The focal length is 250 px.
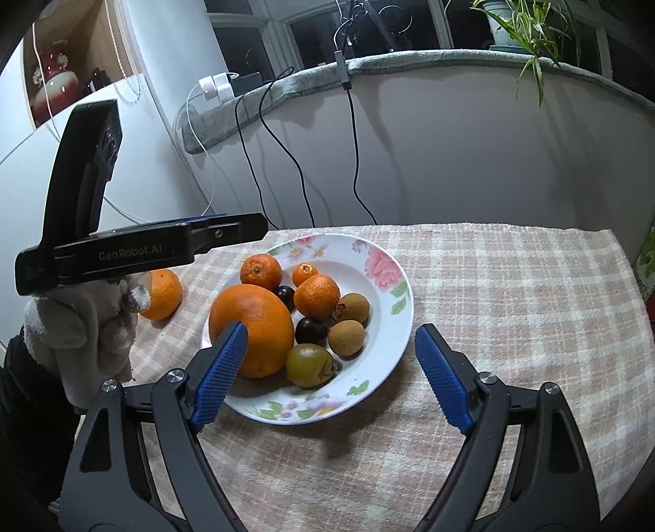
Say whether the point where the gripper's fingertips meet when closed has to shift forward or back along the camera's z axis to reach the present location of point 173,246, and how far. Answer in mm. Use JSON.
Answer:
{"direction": "back", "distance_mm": 27}

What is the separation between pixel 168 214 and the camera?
515 mm

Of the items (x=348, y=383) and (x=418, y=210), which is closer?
(x=348, y=383)

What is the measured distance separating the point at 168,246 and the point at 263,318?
8.1 cm

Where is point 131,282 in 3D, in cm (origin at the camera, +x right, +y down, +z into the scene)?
(-12.9, 1.5, 12.6)

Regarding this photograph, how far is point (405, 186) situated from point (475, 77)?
0.781 feet

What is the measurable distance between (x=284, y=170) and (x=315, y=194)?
8.1cm

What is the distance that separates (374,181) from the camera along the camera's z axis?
0.447 meters

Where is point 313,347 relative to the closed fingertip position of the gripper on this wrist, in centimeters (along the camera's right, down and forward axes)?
(-1.2, 2.4, 3.5)

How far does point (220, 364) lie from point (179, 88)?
71.3 cm

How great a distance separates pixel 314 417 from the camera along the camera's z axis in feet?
0.409

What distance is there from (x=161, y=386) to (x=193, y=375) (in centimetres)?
1.3

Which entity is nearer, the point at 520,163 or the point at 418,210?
the point at 520,163

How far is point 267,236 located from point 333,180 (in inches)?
7.90

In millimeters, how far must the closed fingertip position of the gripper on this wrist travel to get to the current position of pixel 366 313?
64

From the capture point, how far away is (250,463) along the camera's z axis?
131mm

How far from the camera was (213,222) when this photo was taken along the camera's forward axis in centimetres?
13.9

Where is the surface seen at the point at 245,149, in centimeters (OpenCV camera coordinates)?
(-17.6, -22.9, 47.3)

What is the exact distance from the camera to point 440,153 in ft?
1.196

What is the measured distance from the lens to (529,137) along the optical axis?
10.85 inches

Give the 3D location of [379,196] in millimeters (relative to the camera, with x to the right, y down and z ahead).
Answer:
(95, -119, 464)

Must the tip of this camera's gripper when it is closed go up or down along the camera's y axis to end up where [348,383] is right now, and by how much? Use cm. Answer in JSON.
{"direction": "down", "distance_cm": 4.3}

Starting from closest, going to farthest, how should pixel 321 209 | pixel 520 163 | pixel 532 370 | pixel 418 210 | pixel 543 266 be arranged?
pixel 532 370, pixel 543 266, pixel 520 163, pixel 418 210, pixel 321 209

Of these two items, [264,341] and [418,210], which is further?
[418,210]

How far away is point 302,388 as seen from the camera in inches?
6.27

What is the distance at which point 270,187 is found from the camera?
529 mm

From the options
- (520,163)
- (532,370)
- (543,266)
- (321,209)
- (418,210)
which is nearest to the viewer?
(532,370)
